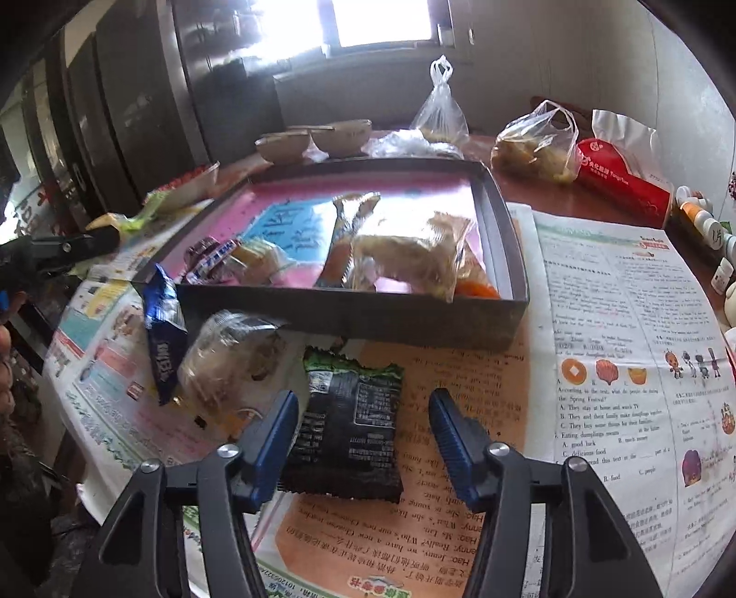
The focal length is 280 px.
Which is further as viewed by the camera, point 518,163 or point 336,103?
point 336,103

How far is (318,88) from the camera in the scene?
0.988 m

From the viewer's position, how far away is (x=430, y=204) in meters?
0.249

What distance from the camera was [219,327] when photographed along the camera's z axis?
135 millimetres

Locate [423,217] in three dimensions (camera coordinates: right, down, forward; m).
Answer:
(0.030, -0.053, 0.135)

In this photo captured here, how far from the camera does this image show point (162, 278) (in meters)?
0.143

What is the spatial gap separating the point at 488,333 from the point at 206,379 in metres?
0.144

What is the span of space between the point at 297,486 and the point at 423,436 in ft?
0.205

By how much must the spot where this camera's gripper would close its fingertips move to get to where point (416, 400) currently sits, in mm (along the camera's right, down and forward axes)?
(25, 3, 8)

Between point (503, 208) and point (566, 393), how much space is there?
141mm

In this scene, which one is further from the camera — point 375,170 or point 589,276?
point 375,170

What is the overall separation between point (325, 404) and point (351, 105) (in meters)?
1.401

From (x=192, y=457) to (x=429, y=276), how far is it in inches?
6.26

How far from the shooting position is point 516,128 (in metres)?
0.316

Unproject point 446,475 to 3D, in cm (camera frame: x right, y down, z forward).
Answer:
(3.7, 6.9, 11.0)

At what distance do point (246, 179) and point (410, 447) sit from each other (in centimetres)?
37.6

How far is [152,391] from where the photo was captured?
0.157m

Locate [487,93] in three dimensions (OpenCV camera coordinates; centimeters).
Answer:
(53.4, -99.1, 83.8)

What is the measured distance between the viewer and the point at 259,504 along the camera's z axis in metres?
0.062

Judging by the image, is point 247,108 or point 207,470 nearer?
point 207,470

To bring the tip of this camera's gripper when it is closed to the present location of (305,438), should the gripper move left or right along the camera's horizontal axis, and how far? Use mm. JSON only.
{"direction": "left", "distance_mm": 25}

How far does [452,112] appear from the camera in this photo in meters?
0.371

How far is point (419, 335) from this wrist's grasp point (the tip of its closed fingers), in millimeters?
47

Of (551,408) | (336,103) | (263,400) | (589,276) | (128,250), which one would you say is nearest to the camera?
(551,408)

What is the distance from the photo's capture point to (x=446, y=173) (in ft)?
0.908

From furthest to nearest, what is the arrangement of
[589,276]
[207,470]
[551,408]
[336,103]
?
[336,103], [589,276], [551,408], [207,470]

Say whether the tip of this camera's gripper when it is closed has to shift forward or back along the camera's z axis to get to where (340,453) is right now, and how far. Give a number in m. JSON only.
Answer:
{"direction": "back", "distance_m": 0.027}
